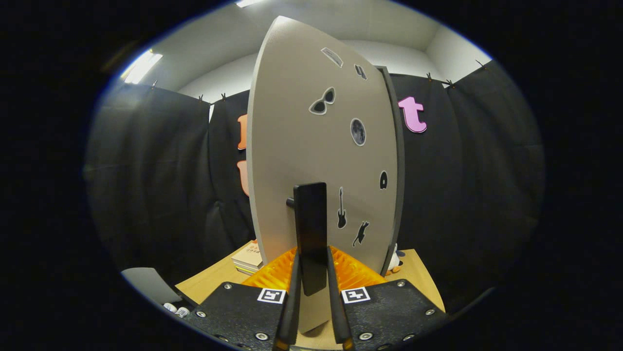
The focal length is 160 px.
1. camera to the spot at pixel [233, 248] distance pls
Round it.
107 cm
2. What depth does the camera see the spot at pixel [393, 261] at? Round it.
57 cm
3. Of the two, the spot at pixel [411, 183] and the spot at pixel [242, 163], which is closest to the camera?
the spot at pixel [411, 183]
4. The spot at pixel [219, 207] from the spot at pixel [207, 83], distance? Round it.
168 cm
